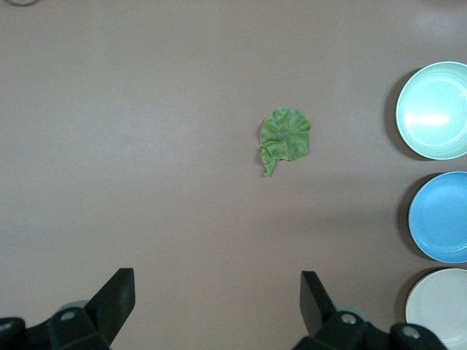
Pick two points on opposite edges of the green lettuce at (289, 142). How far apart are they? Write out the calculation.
Actual size: about 10.3 cm
Opposite edges: (260, 139), (308, 145)
Size in pixels = sqrt((308 - 260)^2 + (145 - 139)^2) = 48 px
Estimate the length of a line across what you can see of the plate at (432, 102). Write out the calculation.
Actual size: about 19.0 cm
Opposite edges: (431, 65), (431, 158)
Size in pixels = 158 - 65 = 93 px
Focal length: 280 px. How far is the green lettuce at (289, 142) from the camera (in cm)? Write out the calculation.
Distance = focal length * actual size / size in pixels = 280 * 10.3 / 48 = 60.1 cm
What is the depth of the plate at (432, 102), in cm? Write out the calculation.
Distance = focal length * actual size / size in pixels = 280 * 19.0 / 93 = 57.2 cm
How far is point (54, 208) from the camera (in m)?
0.621
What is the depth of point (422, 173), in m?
0.608
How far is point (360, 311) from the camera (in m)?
0.631
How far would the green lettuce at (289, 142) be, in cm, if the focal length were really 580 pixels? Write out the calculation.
Distance = focal length * actual size / size in pixels = 580 * 10.3 / 48 = 124.5 cm
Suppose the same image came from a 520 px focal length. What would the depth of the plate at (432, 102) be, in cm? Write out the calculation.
Distance = focal length * actual size / size in pixels = 520 * 19.0 / 93 = 106.2 cm
